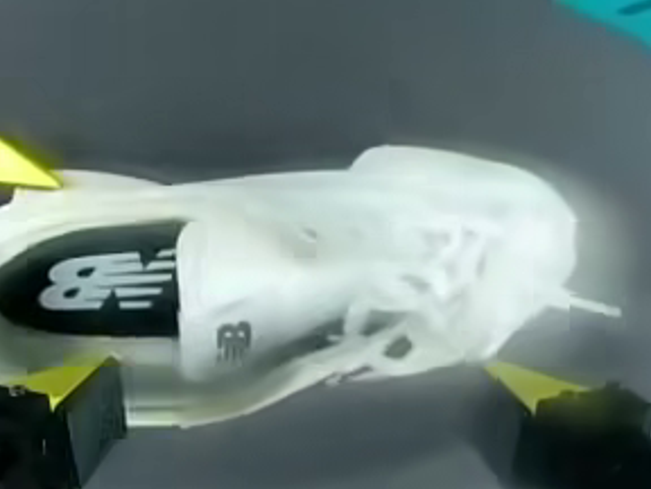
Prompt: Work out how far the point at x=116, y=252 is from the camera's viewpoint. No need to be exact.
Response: 16 cm

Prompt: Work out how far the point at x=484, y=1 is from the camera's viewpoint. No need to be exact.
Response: 25 cm

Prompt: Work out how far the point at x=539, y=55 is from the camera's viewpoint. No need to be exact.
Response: 27 cm

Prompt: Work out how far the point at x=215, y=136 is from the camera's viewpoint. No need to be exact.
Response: 21 cm

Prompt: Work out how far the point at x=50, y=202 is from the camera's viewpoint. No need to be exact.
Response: 12 cm

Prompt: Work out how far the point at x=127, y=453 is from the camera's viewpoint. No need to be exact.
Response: 22 cm

